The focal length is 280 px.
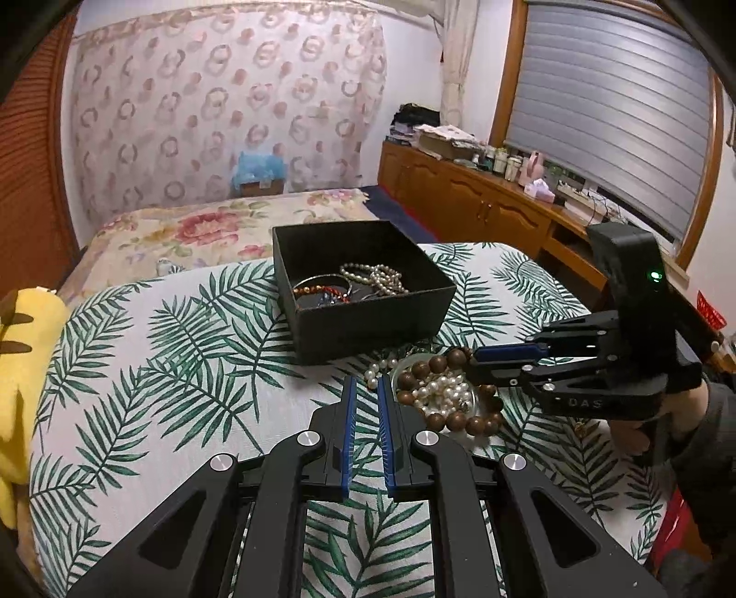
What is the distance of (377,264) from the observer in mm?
324

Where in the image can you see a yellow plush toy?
(19, 368)

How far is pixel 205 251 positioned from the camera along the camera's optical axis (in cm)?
82.3

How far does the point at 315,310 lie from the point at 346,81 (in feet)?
7.042

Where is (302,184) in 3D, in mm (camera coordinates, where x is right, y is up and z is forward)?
(-490, 968, 1936)

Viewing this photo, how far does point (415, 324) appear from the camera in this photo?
0.745ft

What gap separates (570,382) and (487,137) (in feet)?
6.912

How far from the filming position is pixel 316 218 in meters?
1.120

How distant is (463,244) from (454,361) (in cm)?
27.0

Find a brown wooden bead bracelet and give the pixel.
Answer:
[435,422]

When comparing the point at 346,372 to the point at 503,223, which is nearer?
the point at 346,372

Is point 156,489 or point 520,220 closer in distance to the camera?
point 156,489

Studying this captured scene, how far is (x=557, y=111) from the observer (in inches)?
44.24

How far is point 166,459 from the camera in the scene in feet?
0.427

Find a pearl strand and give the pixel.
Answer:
[375, 276]

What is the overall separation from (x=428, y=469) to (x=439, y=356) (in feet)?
0.450

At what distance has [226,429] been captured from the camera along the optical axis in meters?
0.159

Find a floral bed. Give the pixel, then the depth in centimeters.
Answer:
[207,230], 93.3 centimeters

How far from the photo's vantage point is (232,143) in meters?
1.512

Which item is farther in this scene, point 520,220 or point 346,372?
point 520,220

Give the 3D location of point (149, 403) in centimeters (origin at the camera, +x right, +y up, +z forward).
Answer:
(-16.1, -6.6, 15.5)

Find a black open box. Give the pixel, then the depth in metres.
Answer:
[368,318], 0.199 metres
